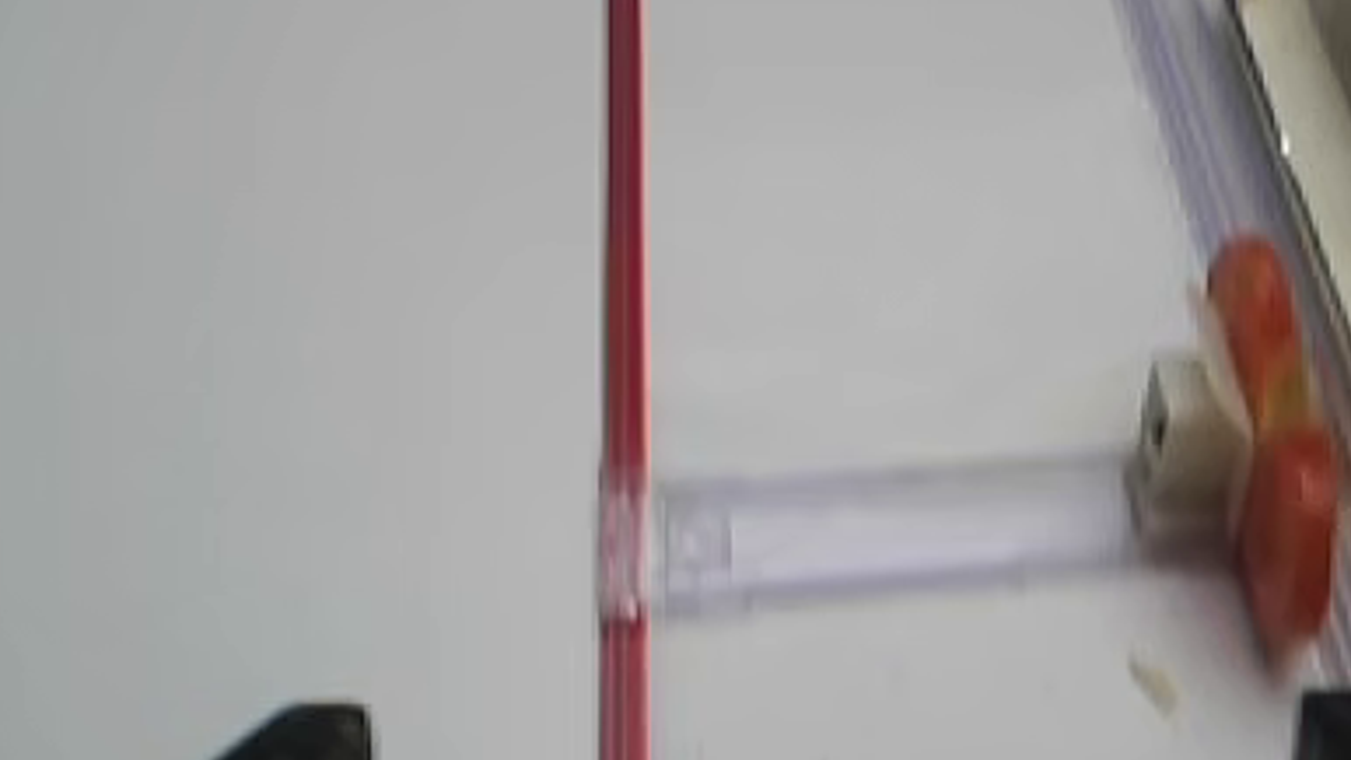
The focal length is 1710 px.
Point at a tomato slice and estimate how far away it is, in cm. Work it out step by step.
Position in the image: (1289, 520)
Endpoints: (1289, 429), (1289, 653)
Span in the image = 653 - 429 = 224 px
Real span ≈ 5.0 cm
Distance = focal length × real span / span in the image = 1710 × 5.0 / 224 = 38.2 cm
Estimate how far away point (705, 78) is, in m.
0.53
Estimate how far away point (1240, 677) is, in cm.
39.3
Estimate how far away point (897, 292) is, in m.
0.47
